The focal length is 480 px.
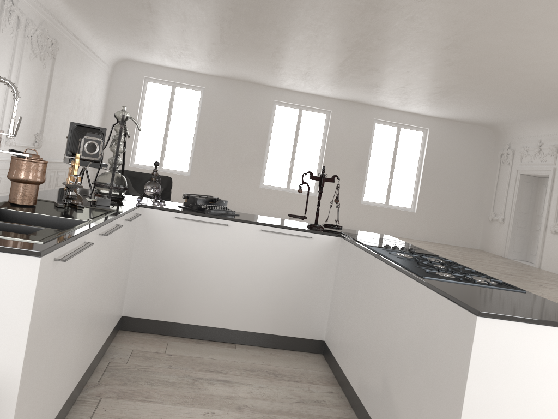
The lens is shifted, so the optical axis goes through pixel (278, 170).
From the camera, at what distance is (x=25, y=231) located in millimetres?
1912

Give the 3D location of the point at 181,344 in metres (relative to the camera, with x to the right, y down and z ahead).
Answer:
(-0.66, 1.18, 3.27)

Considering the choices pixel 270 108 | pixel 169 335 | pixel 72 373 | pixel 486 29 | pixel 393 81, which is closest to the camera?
pixel 72 373

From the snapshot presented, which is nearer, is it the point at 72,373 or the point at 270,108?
the point at 72,373

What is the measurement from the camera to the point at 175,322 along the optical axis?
3.39 metres

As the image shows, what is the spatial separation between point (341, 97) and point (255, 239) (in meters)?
11.2

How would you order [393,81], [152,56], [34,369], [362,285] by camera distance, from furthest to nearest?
[152,56]
[393,81]
[362,285]
[34,369]

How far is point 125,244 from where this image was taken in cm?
301

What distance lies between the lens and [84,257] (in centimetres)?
203

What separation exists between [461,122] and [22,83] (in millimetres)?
12188

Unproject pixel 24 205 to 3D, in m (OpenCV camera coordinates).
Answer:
(-1.28, 0.17, 2.43)

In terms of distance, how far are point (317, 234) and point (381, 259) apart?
0.90m

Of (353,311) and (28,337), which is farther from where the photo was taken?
(353,311)

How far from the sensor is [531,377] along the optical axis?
66.7 inches

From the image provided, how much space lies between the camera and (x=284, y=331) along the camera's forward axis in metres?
3.49

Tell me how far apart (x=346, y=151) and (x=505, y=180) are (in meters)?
4.79

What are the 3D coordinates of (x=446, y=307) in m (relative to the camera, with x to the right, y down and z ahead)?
(0.65, 0.54, 1.89)

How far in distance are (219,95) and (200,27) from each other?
486cm

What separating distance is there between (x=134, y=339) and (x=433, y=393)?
2.09 metres

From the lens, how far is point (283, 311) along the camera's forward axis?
3485 mm

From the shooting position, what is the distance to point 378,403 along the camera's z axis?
238 centimetres

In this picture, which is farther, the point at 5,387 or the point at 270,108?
the point at 270,108

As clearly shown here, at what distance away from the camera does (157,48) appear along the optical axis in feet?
38.3
